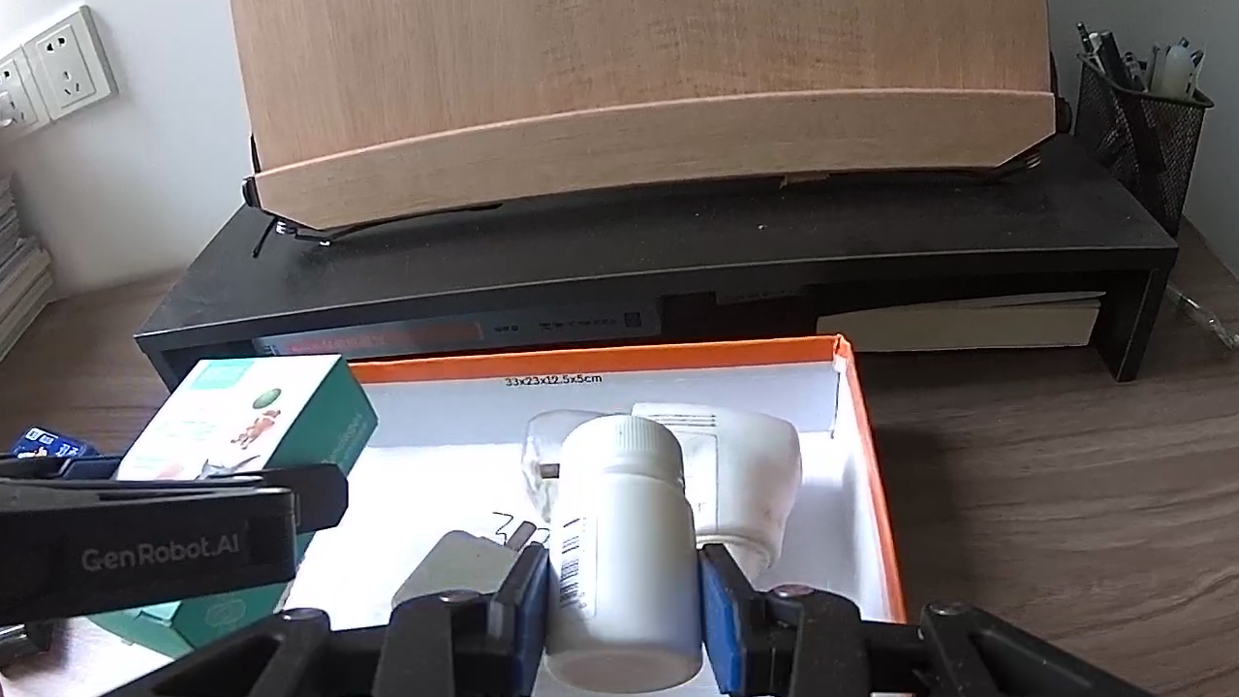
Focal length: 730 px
Q1. Verify: width of the white pill bottle at pixel (622, 530) > 0.05 m? Format: JSON
A1. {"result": false}

Q2. From where this photo was taken, how far away is the white pill bottle at pixel (622, 530) (meters)? Round it. Format: JSON
A2. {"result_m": 0.13}

